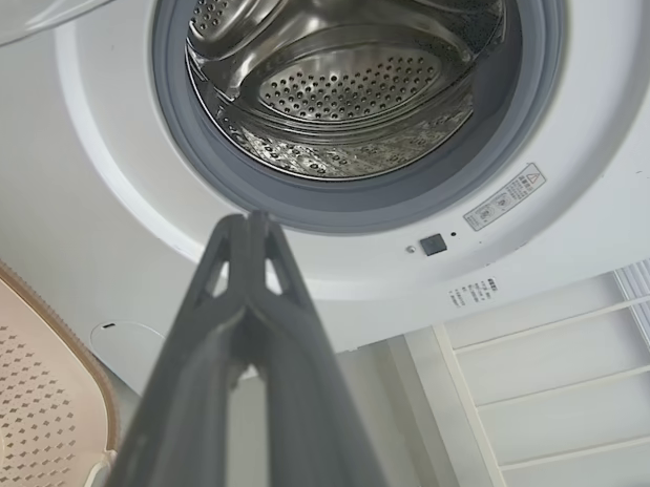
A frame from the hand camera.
The range from the camera to the point at (581,3) is 405 mm.
Of the point at (424,449) and the point at (495,144), the one with the larger depth is the point at (424,449).
The point at (329,178) is at a depth of 565 mm.
Taking depth into account, the point at (495,144) and the point at (327,44) are 409 mm apart.
From the lens, the point at (74,210) is about 511 mm away.
The point at (74,210) and the point at (562,386) are 1970 mm apart.
In the comparison between the point at (327,44) and the point at (562,386), the closer to the camera is the point at (327,44).
The distance from the point at (329,178) to the point at (581,3) is 277 mm.
